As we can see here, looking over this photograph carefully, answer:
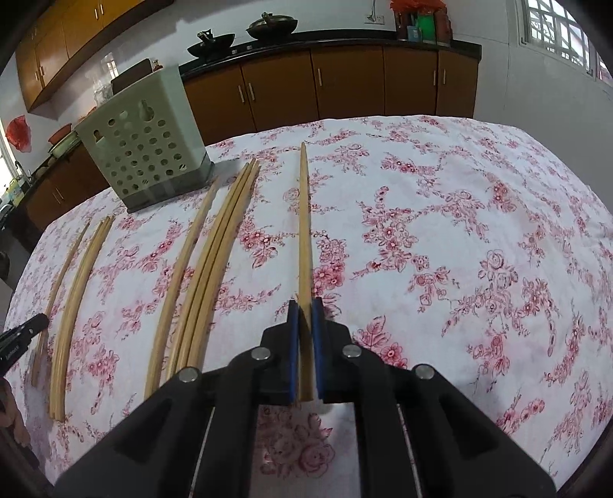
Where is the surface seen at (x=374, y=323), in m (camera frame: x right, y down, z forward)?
(0.039, 0.040, 0.122)

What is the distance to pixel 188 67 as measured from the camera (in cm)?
120.9

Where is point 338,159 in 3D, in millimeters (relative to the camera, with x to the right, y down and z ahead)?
(36, -98, 241)

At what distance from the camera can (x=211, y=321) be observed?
136 mm

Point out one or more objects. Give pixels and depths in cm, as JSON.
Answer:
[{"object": "green perforated plastic holder", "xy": [144, 153], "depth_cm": 19.5}]

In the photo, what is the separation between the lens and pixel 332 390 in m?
0.066

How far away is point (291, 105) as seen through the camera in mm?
1166

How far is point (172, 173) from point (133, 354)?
0.192 m

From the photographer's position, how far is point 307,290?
138 mm

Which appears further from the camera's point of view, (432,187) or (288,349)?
(432,187)

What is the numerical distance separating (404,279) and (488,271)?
66mm

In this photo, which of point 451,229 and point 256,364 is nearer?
point 256,364

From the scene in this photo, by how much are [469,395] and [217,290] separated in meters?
0.168

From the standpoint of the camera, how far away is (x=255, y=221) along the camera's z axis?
0.192 m

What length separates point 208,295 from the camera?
14.4cm

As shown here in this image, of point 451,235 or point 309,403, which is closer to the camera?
point 309,403

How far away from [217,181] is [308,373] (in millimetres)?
216

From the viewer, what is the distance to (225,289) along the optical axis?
5.93 inches
